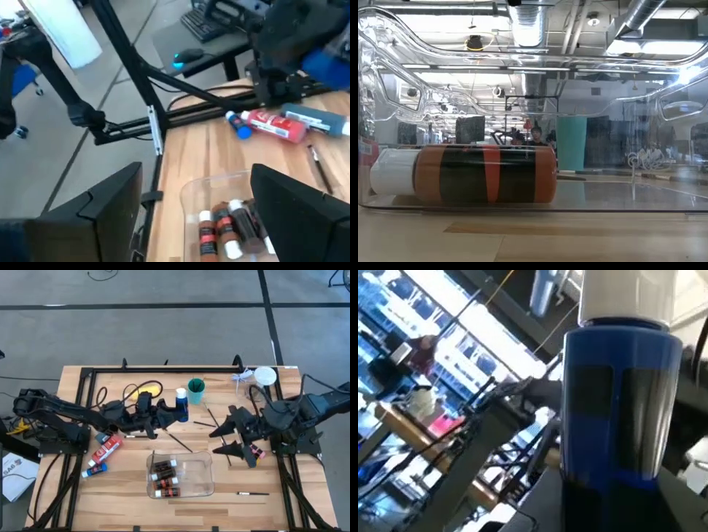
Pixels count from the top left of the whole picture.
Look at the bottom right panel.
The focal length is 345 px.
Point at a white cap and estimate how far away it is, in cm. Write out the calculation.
Pixel: (629, 276)
Opposite edges: (582, 278), (675, 282)
Apparent size = sqrt((675 - 582)**2 + (282 - 278)**2) = 93 px
Actual size ~ 2.4 cm
Distance from the camera = focal length * actual size / apparent size = 345 * 2.4 / 93 = 8.9 cm
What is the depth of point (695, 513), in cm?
7.5
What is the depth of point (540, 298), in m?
3.60
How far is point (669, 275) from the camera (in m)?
0.09
